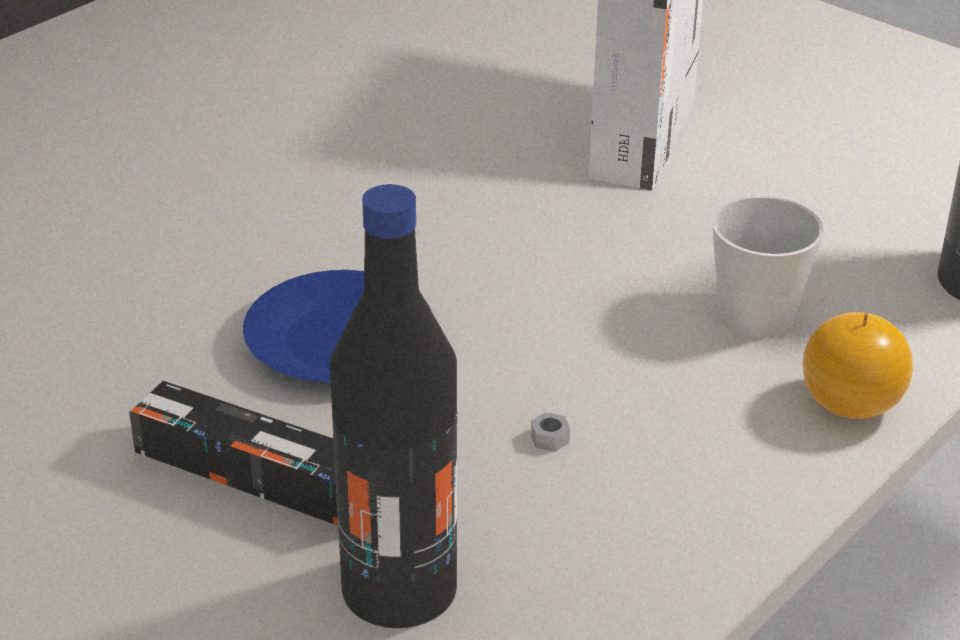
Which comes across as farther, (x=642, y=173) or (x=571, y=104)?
(x=571, y=104)

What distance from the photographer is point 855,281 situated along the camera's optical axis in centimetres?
142.3

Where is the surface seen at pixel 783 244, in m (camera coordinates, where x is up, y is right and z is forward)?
(0.060, 0.243, 1.375)

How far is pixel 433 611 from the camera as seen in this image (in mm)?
1104

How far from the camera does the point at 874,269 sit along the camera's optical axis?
143.7 centimetres

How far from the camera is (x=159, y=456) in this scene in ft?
4.027

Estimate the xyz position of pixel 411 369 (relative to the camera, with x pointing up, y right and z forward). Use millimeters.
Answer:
(-29, -39, 990)

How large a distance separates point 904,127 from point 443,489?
2.538ft

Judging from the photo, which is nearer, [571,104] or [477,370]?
[477,370]

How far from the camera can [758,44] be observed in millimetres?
1767

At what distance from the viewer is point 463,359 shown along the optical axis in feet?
4.370

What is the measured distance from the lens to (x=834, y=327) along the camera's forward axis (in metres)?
1.253

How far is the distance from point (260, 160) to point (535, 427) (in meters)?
0.463

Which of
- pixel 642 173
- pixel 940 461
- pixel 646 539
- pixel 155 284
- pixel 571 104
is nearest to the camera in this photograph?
pixel 646 539

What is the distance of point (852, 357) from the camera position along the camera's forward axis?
1.233 metres

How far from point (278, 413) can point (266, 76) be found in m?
0.530

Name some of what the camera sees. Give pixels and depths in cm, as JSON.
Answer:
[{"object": "box", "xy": [238, 448], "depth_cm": 118.4}, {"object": "nut", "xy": [550, 431], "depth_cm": 126.2}]

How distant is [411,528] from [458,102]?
698mm
